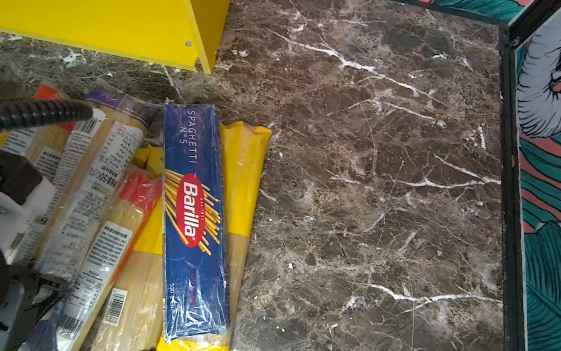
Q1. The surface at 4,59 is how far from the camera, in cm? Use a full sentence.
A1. The depth of the surface at 4,59 is 47.4 cm.

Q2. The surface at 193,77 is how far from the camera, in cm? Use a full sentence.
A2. The depth of the surface at 193,77 is 48.0 cm.

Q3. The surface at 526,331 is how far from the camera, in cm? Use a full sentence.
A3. The depth of the surface at 526,331 is 41.8 cm.

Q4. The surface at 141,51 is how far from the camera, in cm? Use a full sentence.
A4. The depth of the surface at 141,51 is 47.8 cm.

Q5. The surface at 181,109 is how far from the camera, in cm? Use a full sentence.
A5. The depth of the surface at 181,109 is 38.3 cm.

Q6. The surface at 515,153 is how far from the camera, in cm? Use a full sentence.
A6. The depth of the surface at 515,153 is 51.5 cm.

